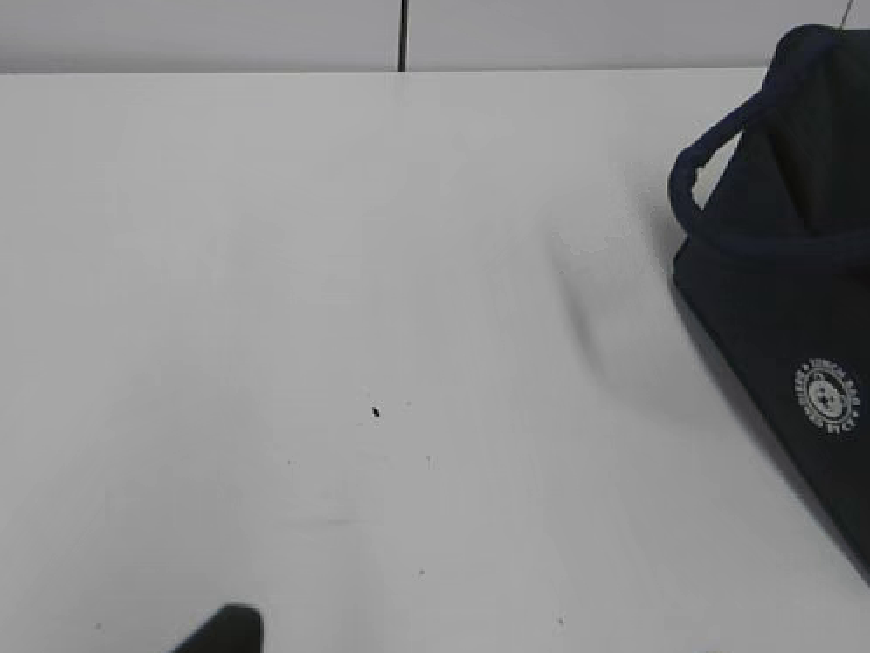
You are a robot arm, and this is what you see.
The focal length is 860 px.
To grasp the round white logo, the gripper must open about 3.4 centimetres.
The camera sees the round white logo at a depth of 37.6 centimetres.
